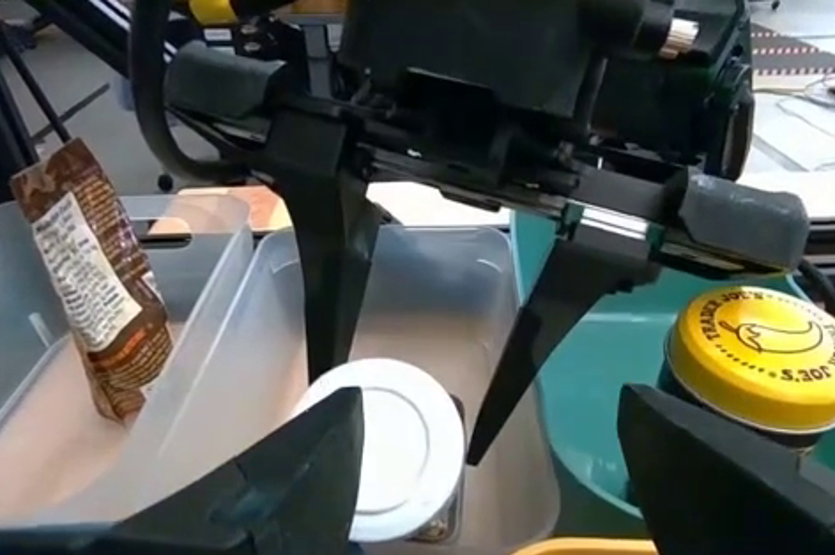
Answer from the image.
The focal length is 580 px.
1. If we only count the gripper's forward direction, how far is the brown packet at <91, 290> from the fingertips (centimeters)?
The brown packet at <91, 290>: 13.7 cm.
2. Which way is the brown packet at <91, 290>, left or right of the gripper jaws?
Should be left.
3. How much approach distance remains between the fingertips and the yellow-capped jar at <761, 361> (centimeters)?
4.0 cm.
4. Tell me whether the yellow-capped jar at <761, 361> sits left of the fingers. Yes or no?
no
